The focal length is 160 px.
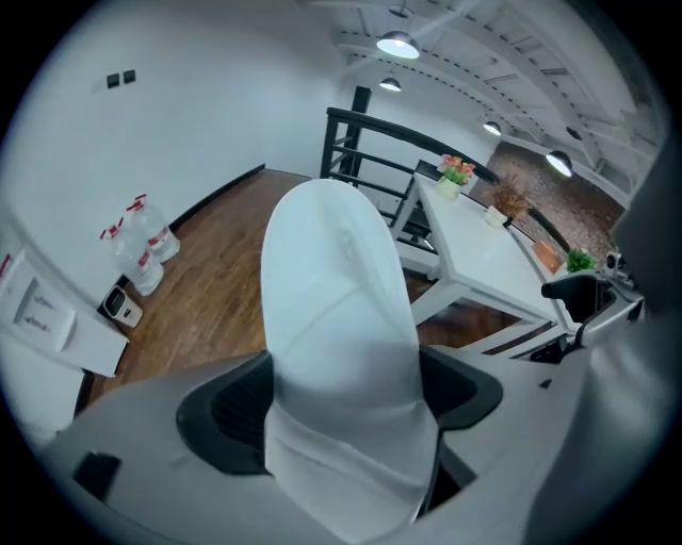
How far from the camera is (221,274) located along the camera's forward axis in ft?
3.545

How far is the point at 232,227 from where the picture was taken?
4.702 feet

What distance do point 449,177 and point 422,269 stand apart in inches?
35.19

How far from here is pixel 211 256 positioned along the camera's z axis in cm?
115.1

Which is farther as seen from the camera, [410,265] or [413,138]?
[410,265]

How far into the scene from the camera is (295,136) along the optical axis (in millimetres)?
2365

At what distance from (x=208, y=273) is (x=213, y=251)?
0.246m

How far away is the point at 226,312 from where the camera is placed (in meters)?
0.918

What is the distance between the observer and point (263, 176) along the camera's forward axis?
240.7 centimetres

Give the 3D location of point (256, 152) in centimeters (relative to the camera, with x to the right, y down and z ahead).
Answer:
(-148.2, -201.0, 213.9)

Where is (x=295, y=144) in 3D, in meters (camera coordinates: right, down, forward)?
(-0.907, -2.384, 2.465)

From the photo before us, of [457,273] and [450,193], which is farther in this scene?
[450,193]

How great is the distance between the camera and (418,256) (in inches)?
54.48

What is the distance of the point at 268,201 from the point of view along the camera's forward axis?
1.875 m

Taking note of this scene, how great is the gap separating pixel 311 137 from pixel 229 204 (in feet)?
6.413

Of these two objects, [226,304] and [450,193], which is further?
[226,304]

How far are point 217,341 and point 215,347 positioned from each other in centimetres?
4.2
